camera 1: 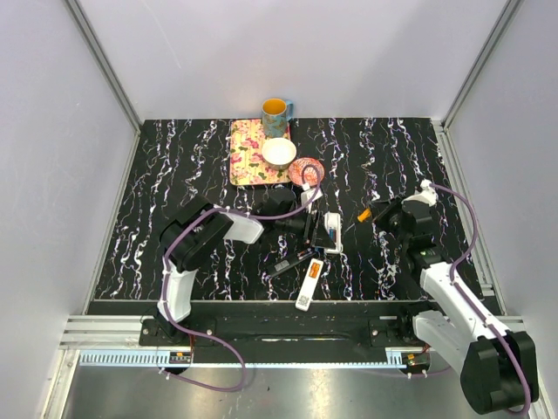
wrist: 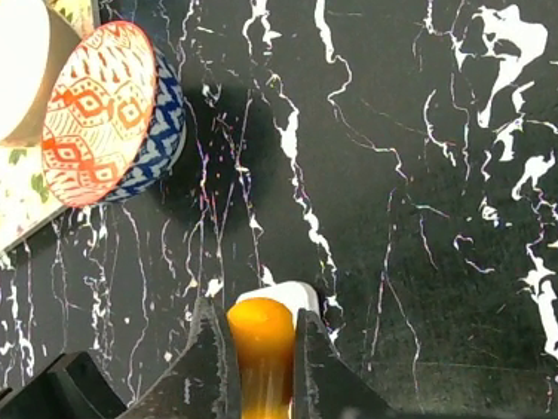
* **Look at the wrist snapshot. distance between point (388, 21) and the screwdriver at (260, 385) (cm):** 23.5
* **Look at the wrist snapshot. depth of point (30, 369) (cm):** 45.4
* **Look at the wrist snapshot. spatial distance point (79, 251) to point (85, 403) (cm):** 18.6
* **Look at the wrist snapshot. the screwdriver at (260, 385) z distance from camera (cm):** 12.7
